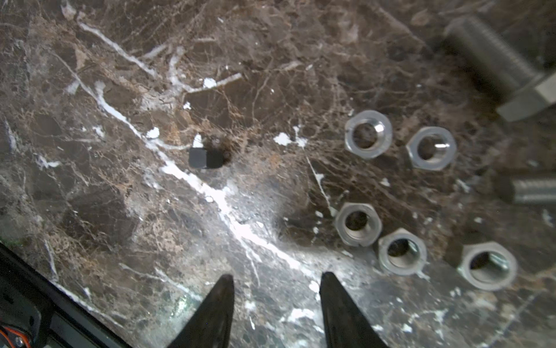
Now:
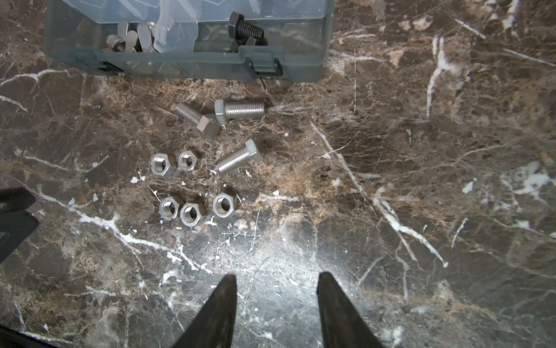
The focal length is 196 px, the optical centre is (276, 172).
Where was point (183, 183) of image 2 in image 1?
[386, 182]
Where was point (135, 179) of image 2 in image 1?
[284, 138]
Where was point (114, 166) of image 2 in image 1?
[248, 99]
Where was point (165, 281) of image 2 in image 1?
[293, 319]
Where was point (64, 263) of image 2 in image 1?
[125, 221]
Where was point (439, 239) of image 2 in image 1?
out of view
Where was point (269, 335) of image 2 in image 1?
out of view
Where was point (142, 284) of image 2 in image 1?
[250, 305]
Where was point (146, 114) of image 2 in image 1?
[347, 15]
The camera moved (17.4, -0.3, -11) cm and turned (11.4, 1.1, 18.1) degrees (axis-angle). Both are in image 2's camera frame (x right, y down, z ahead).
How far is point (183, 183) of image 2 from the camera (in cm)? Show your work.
In image 1: (386, 182)
Lens distortion: small
Corrected for the turn = (386, 182) rotated by (-11.4, -1.1, -18.1) degrees = (386, 186)
Parallax in x = 386 - 183 = 203 px
Pixels from centre = 386 - 276 = 110 px
Depth = (focal length * move right - pixels from centre * move ahead) / parallax = (196 * 17.4 - 110 * (-11)) / 203 = (3410.4 - (-1210)) / 203 = 4620.4 / 203 = 22.8 cm
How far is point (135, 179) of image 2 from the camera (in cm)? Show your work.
In image 1: (284, 138)
Lens distortion: small
Corrected for the turn = (284, 138) rotated by (-11.4, -1.1, -18.1) degrees = (275, 177)
Parallax in x = 275 - 135 = 140 px
Pixels from centre = 275 - 276 = -1 px
Depth = (focal length * move right - pixels from centre * move ahead) / parallax = (196 * 17.4 - (-1) * (-11)) / 140 = (3410.4 - 11) / 140 = 3399.4 / 140 = 24.3 cm
